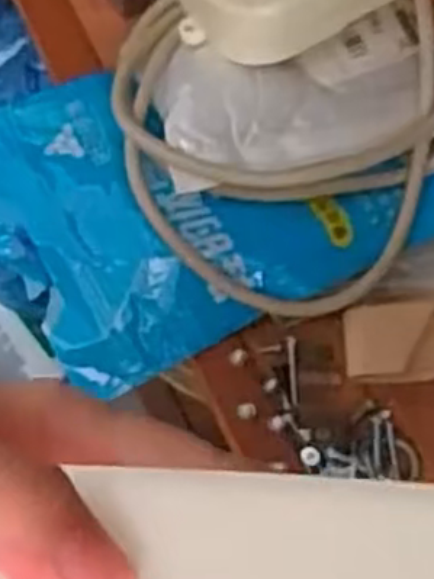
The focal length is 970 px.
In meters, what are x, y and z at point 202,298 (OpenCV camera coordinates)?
(-0.006, 0.004, 0.409)

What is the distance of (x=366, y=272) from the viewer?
0.415 meters

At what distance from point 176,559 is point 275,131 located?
26.2 cm

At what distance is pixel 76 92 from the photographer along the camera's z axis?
0.450 meters

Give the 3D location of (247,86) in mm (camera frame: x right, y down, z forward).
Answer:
(12, -84, 412)

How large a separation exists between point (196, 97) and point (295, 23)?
48mm

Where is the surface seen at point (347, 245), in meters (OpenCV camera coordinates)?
(0.054, -0.018, 0.417)

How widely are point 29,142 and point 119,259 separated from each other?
0.072m

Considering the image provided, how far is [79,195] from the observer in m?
0.436

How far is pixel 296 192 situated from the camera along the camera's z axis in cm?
41.9

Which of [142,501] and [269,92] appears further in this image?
[269,92]

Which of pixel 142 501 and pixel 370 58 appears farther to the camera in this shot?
pixel 370 58

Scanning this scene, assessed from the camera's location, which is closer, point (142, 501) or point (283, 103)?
point (142, 501)

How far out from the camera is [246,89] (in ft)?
1.349

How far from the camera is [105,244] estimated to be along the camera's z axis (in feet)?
1.387

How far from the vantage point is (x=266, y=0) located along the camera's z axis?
0.387 m

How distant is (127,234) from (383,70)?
0.129 meters

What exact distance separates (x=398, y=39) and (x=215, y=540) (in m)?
0.311

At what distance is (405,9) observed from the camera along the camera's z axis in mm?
438

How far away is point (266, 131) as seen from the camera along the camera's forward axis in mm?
406

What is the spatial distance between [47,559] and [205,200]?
0.903 feet
